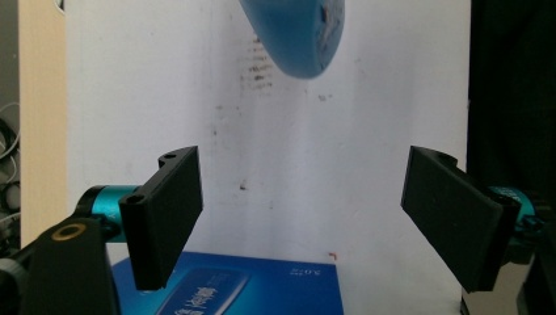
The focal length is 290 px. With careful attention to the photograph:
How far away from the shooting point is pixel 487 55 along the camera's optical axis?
1.051ft

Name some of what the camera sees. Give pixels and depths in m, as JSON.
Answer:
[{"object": "box", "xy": [230, 286], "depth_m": 0.277}]

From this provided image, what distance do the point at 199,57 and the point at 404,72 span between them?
246 mm

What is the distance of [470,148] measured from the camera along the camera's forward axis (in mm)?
327

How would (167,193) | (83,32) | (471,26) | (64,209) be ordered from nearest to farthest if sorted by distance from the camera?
(167,193), (471,26), (83,32), (64,209)

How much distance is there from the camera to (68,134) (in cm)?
38.0

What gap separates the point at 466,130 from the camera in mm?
318

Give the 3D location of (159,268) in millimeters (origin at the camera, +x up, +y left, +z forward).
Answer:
(-29, 31, 73)

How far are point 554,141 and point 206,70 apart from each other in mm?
398

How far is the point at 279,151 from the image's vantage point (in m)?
0.34

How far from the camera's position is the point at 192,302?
9.73 inches

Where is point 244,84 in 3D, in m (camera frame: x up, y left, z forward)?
(0.089, 0.041, 0.348)

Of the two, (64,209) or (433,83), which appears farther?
(64,209)

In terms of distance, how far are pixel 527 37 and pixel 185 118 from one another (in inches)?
15.83

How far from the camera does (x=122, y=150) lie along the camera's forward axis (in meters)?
0.37

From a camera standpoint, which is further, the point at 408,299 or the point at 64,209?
the point at 64,209

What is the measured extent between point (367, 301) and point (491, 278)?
306mm

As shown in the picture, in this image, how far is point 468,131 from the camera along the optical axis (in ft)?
1.07
